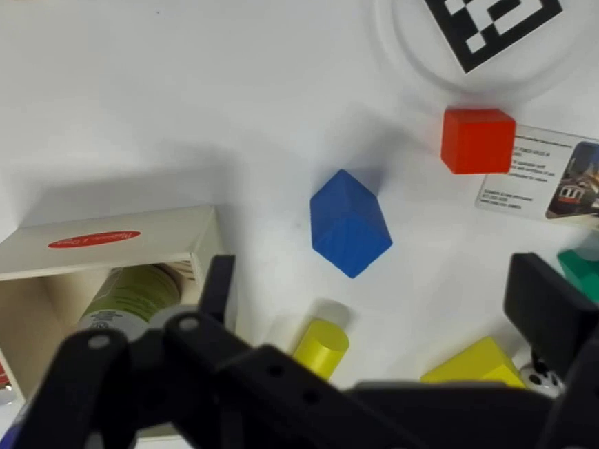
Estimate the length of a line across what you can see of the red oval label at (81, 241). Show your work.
Real size ≈ 5.5 cm
Endpoints: (47, 247), (140, 232)
Size in pixels = sqrt((140 - 47)^2 + (247 - 232)^2) = 94 px
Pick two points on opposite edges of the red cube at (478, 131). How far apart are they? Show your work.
Real size ≈ 3.6 cm
Endpoints: (477, 173), (479, 108)
Size in pixels = sqrt((479 - 477)^2 + (173 - 108)^2) = 65 px
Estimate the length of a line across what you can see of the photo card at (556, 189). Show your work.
Real size ≈ 5.4 cm
Endpoints: (551, 219), (568, 134)
Size in pixels = sqrt((568 - 551)^2 + (219 - 134)^2) = 87 px
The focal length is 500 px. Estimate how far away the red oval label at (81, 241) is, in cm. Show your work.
Distance from the camera = focal length * real size / size in pixels = 500 * 5.5 / 94 = 29.3 cm
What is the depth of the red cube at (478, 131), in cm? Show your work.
Distance from the camera = focal length * real size / size in pixels = 500 * 3.6 / 65 = 27.7 cm
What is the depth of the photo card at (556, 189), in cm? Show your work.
Distance from the camera = focal length * real size / size in pixels = 500 * 5.4 / 87 = 31.0 cm
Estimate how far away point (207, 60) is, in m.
0.28
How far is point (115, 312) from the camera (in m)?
0.29
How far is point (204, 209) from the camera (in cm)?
31.9
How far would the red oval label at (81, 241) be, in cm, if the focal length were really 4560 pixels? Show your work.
Distance from the camera = focal length * real size / size in pixels = 4560 * 5.5 / 94 = 266.8 cm
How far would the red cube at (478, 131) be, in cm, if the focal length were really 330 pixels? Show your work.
Distance from the camera = focal length * real size / size in pixels = 330 * 3.6 / 65 = 18.3 cm
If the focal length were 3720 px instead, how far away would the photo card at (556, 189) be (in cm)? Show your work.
Distance from the camera = focal length * real size / size in pixels = 3720 * 5.4 / 87 = 230.9 cm
